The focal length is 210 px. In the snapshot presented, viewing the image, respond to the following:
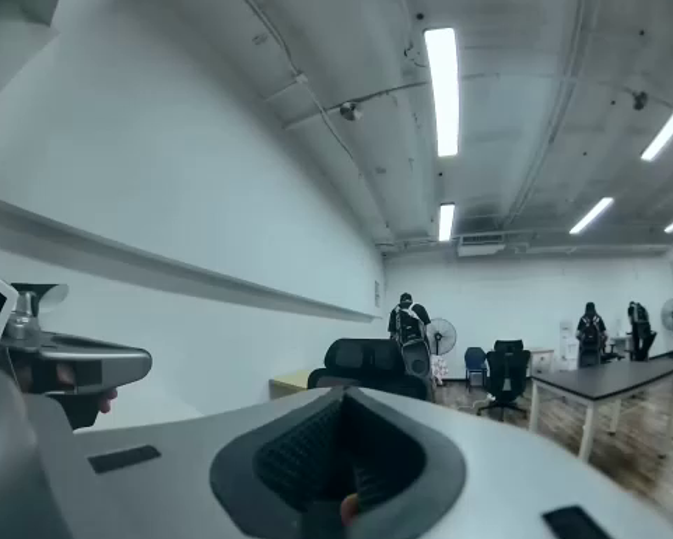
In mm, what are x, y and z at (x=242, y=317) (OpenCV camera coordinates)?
(-690, 341, 1449)

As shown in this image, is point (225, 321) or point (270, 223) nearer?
point (225, 321)

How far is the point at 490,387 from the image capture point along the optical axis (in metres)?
1.951

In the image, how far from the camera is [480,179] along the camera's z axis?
2711mm

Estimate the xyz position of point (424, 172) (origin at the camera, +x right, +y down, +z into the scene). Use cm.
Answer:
(120.3, -135.4, 267.6)

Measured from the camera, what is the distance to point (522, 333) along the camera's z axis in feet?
10.572

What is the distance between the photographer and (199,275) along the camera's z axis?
118.6 cm

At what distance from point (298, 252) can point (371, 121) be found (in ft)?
5.349

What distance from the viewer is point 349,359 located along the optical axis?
0.860 metres

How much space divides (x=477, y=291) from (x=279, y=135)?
4.411 metres

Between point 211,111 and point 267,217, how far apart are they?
0.872 metres

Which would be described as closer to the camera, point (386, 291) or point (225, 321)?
point (225, 321)

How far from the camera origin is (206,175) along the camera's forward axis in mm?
1135

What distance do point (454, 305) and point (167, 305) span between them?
15.104 feet

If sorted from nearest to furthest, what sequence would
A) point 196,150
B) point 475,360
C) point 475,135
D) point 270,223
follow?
point 196,150 → point 270,223 → point 475,135 → point 475,360

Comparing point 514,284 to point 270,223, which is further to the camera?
point 514,284

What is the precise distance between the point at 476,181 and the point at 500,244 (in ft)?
4.900

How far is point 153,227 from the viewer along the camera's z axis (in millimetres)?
842

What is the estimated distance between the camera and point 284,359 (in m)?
1.780

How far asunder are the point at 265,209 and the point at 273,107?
1045 mm

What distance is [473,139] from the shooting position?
2.113 meters

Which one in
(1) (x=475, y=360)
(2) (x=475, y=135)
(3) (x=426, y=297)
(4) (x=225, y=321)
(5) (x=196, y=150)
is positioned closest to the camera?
(5) (x=196, y=150)

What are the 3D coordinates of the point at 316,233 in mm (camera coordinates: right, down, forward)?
(-214, -400, 2294)
